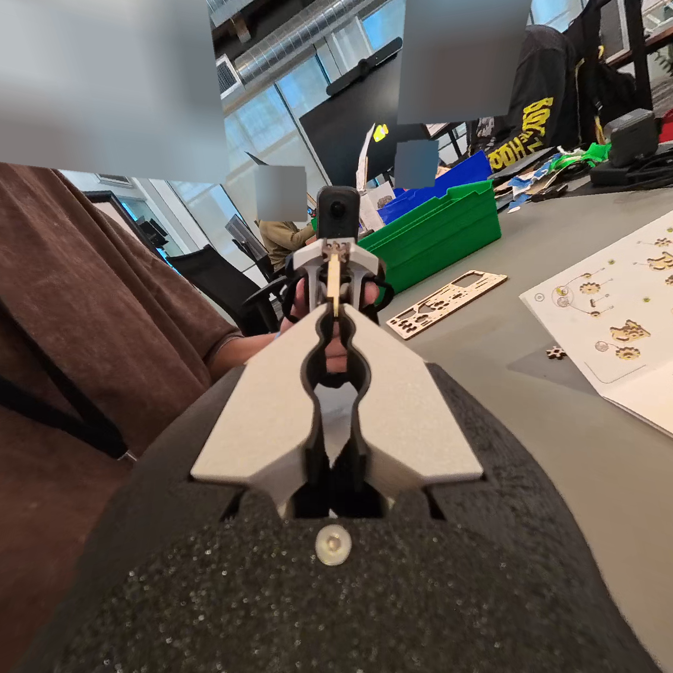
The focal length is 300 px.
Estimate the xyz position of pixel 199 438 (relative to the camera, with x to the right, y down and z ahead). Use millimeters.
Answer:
(-33, 25, 72)

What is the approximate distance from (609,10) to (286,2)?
373.8 cm

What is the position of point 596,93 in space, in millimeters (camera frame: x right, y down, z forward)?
(884, -827, 1023)

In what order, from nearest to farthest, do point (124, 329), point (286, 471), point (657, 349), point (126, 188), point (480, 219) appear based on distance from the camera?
point (286, 471) → point (657, 349) → point (124, 329) → point (480, 219) → point (126, 188)

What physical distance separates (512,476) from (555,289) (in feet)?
0.72

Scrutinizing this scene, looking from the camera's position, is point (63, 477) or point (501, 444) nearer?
point (501, 444)

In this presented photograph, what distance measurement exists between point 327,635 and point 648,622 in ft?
0.55

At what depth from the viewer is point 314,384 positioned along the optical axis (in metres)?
0.11

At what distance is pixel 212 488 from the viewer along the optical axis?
62 millimetres

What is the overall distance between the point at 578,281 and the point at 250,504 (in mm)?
269

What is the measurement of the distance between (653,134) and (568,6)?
21.457 ft

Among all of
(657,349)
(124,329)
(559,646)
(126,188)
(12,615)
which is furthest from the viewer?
(126,188)

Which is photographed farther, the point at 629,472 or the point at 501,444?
the point at 629,472

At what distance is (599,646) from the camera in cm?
4.1

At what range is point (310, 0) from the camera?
379.5 cm

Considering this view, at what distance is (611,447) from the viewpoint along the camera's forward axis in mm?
179

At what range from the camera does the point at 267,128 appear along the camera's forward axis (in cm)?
465.9

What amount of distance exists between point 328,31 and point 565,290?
521.8 centimetres

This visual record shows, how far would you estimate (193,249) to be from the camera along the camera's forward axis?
4806 millimetres

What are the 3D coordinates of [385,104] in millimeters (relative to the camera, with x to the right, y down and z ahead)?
(540, -2581, 3367)

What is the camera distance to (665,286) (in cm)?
21.1

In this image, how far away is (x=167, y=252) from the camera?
14.913 ft

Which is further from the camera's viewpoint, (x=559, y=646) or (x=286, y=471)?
(x=286, y=471)
